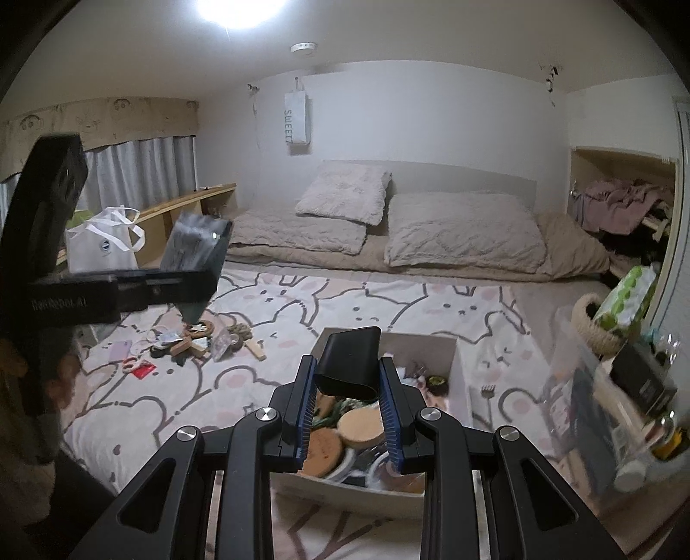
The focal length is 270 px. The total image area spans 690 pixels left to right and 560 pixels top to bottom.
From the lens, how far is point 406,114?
1056mm

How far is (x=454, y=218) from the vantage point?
38.18 inches

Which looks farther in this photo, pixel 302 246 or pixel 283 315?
pixel 302 246

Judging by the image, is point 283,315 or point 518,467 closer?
point 518,467

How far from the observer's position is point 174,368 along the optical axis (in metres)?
0.544

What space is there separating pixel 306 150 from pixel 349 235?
605 mm

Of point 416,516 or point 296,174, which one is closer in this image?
point 416,516

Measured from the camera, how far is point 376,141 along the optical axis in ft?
3.806

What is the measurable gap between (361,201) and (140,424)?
109.3cm

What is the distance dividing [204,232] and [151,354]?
64.8 centimetres

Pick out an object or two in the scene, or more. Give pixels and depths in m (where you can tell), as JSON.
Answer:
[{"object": "bunny-print bed cover", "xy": [345, 310], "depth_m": 0.761}, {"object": "woven basket", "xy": [591, 323]}, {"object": "small black case", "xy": [349, 362], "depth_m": 0.110}]

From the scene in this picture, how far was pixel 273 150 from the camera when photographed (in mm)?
1278

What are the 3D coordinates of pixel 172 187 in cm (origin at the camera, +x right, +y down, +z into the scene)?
(-101.7, -63.4, 120.7)

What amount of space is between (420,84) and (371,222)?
776mm

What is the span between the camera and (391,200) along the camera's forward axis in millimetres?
1182

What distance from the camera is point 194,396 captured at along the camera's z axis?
0.473 metres

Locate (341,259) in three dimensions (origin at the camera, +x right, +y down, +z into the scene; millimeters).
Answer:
(-22, -145, 1021)

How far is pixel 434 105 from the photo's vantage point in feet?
3.284
